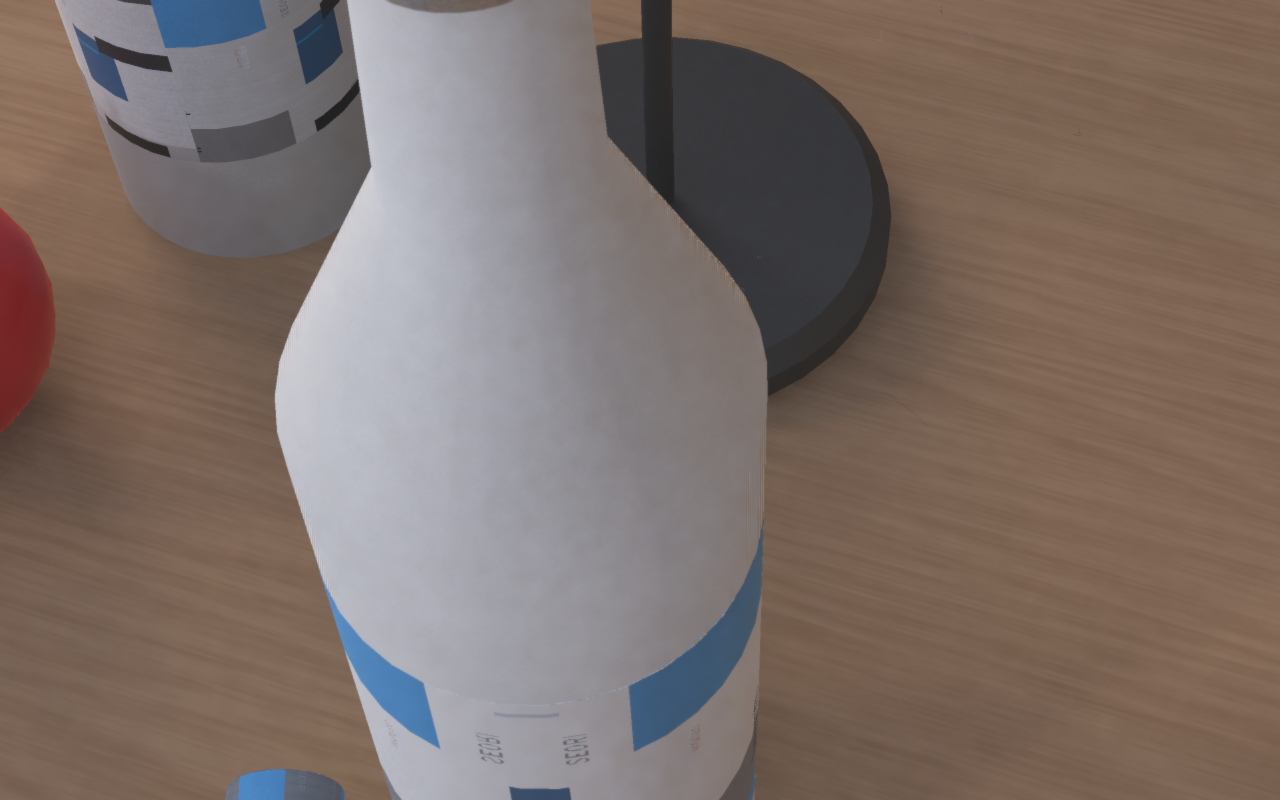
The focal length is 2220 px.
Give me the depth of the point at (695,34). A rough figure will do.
627 millimetres
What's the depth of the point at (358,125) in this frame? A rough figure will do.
574 millimetres
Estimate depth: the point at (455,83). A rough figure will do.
262 millimetres
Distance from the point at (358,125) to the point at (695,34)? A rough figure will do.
108 millimetres
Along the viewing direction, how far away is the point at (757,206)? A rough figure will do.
570 millimetres
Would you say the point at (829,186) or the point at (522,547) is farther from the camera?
The point at (829,186)
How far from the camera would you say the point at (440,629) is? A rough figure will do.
334 millimetres
